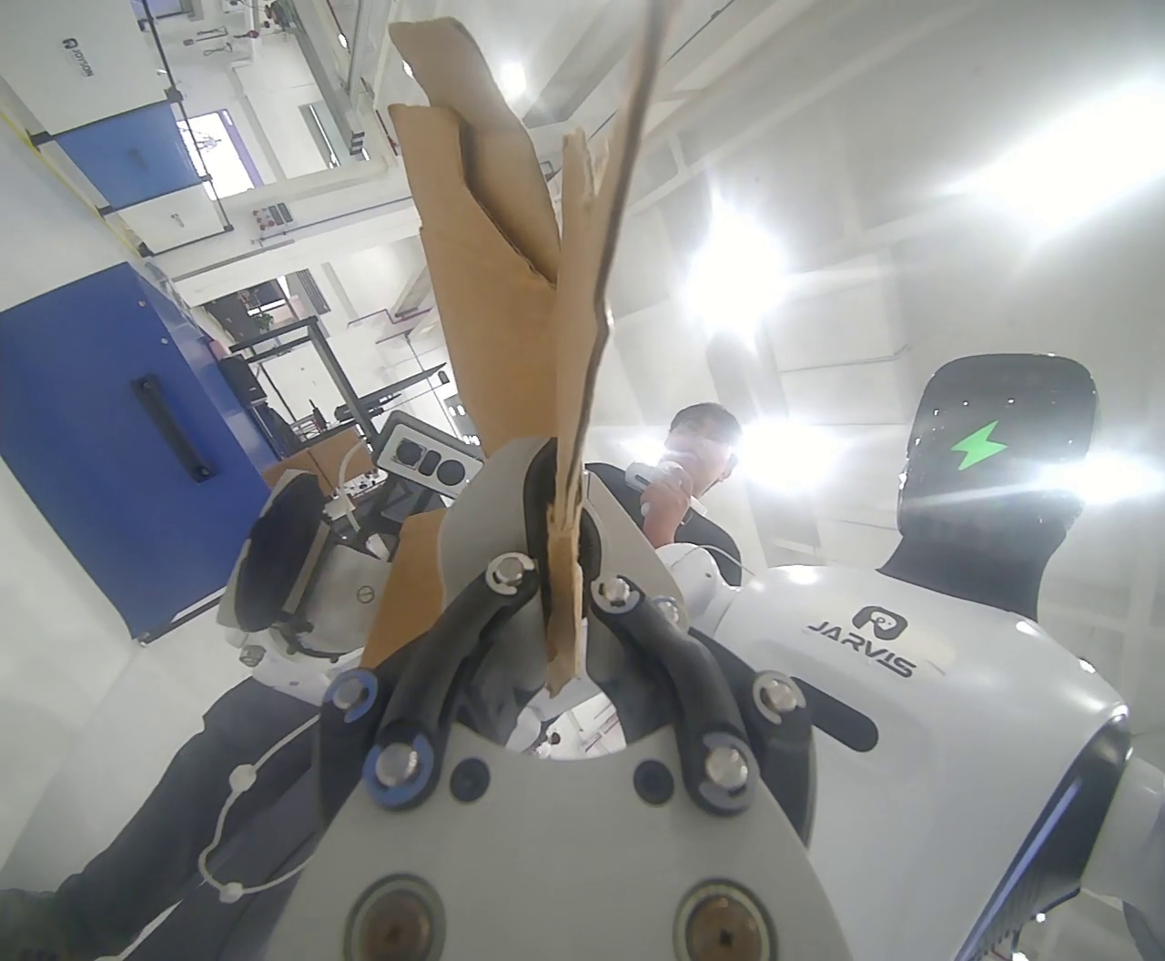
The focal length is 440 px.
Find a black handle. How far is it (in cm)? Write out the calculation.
Pixel: (147, 389)
Edges: (140, 376), (205, 480)
Size in pixels = √((205 - 140)² + (480 - 376)²) = 123 px
True size ≈ 13.9 cm
Distance from the camera = focal length × true size / size in pixels = 440 × 13.9 / 123 = 49.7 cm
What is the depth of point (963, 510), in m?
0.410
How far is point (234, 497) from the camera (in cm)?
55.1
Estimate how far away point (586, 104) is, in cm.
490.6
